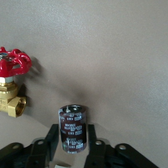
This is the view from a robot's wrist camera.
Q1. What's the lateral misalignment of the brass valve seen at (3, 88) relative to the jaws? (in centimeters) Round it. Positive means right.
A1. -7

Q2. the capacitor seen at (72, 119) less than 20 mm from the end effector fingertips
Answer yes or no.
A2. no

